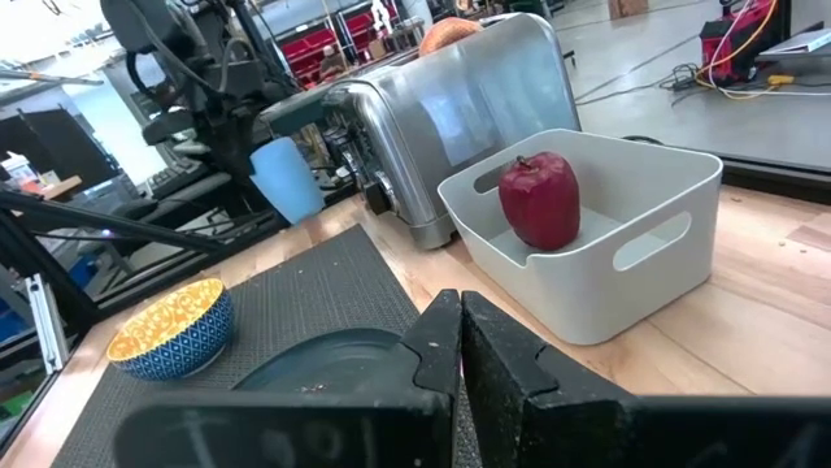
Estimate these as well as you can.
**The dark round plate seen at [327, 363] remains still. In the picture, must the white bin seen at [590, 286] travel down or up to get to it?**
Down

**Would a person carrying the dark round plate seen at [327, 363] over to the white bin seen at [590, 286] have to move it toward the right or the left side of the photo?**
Right

